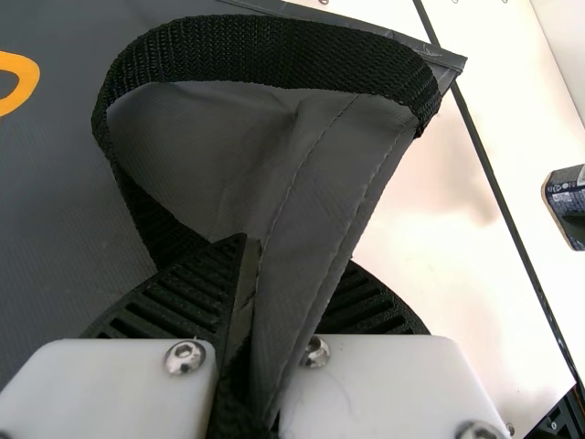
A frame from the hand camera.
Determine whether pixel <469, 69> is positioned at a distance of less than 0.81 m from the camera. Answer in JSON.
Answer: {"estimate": true}
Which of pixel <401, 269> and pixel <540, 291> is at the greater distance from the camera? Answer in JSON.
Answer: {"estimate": "pixel <540, 291>"}
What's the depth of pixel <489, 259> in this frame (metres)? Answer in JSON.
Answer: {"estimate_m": 0.442}
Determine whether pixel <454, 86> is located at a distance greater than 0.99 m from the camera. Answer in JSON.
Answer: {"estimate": false}
